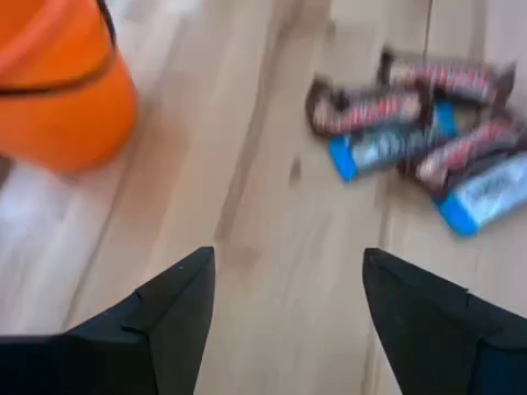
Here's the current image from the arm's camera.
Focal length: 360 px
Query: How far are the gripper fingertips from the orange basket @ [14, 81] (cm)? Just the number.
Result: 17
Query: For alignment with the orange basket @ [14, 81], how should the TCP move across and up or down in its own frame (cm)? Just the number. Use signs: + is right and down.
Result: (-14, -5)
